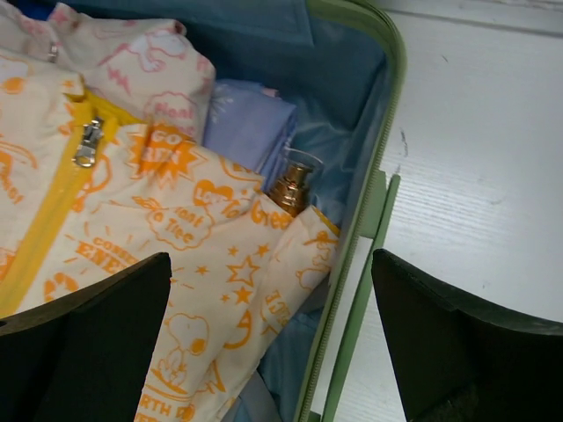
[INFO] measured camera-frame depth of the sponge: can't see any sponge
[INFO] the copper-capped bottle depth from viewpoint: 25 centimetres
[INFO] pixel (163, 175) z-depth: 23 centimetres
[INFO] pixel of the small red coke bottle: not in frame
